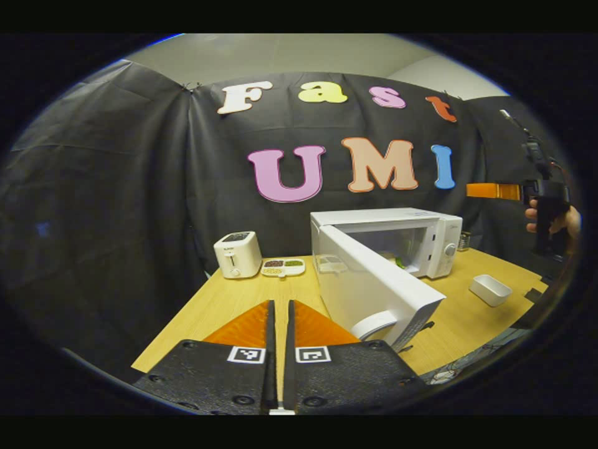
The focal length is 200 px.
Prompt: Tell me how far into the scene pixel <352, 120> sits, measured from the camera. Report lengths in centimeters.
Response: around 72.3 cm

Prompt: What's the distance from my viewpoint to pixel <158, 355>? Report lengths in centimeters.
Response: around 22.8 cm

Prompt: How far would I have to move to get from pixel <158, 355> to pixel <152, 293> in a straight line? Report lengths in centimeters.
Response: around 43.7 cm

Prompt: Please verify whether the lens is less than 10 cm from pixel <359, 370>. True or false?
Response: true

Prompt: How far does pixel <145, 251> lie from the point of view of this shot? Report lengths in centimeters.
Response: around 55.9 cm

